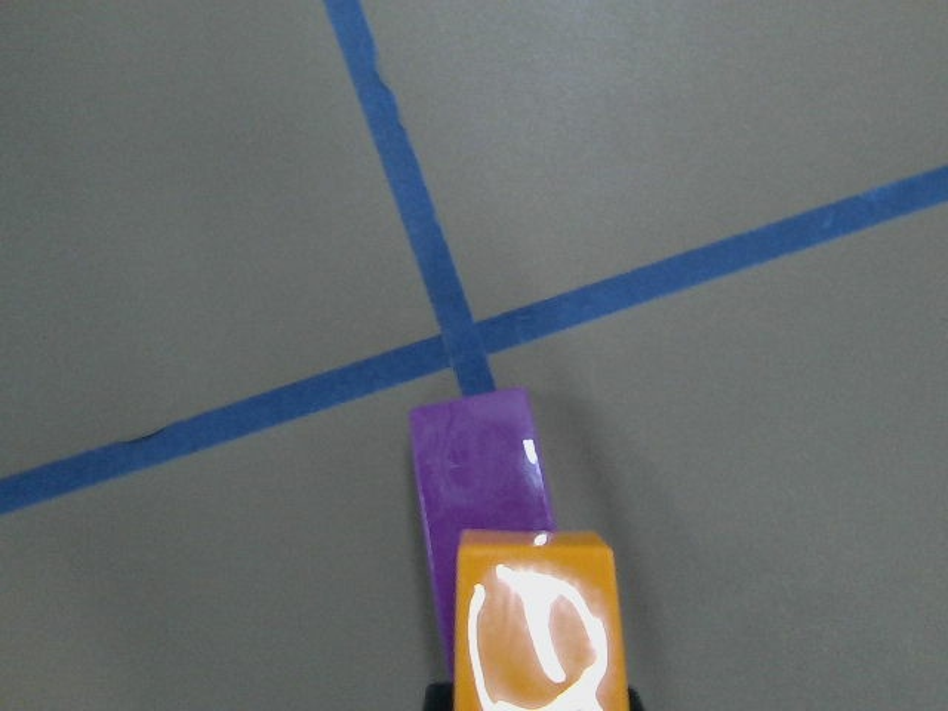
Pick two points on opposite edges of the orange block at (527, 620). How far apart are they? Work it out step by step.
True span ≈ 3.2 cm
Endpoints: (456, 620), (619, 620)
Span in the image = 619 - 456 = 163 px
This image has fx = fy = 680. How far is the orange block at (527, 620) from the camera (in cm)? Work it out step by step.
Depth = focal length × true span / span in the image = 680 × 3.2 / 163 = 13.3 cm
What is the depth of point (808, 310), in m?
0.193
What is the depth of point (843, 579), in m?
0.189
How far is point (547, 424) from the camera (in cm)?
19.4
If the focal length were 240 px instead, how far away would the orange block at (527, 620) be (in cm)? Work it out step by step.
Depth = focal length × true span / span in the image = 240 × 3.2 / 163 = 4.7 cm
